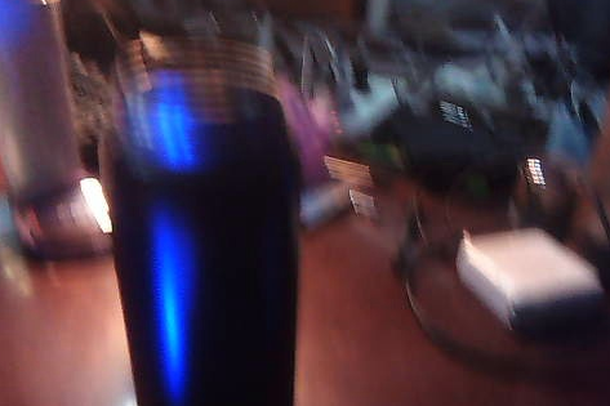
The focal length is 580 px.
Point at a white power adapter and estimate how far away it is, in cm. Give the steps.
Location: (537, 285)
Edge pixels: (464, 284), (596, 274)
Size in the image = sqrt((596 - 464)^2 + (284 - 274)^2) = 132 px
Actual size ≈ 9.4 cm
Distance = focal length * actual size / size in the image = 580 * 9.4 / 132 = 41.3 cm
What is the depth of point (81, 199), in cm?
52.6
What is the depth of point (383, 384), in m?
0.352
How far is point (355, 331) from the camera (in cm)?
39.5
